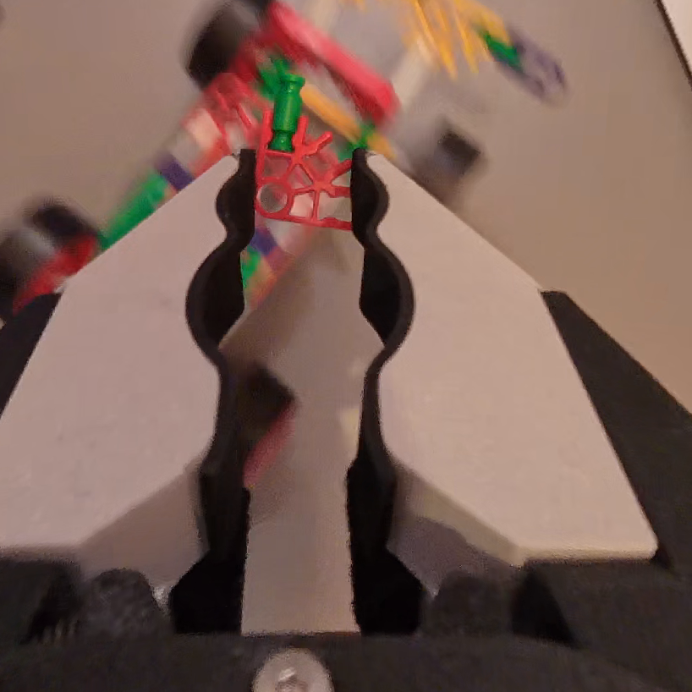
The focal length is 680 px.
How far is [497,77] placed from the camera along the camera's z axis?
268 millimetres

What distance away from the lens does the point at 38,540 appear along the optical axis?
6.6 centimetres

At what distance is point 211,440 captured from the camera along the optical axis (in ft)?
0.25

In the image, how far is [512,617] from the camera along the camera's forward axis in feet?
0.22

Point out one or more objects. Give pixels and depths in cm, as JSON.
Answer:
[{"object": "red connector", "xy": [299, 189], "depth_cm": 14.5}, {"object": "short green rod", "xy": [287, 105], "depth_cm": 14.1}]

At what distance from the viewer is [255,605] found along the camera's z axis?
250 mm

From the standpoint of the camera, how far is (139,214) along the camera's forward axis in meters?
0.20

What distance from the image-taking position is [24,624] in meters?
0.06

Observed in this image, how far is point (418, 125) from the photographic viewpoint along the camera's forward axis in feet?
0.86

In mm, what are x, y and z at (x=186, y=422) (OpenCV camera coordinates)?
(-18, 8, 77)
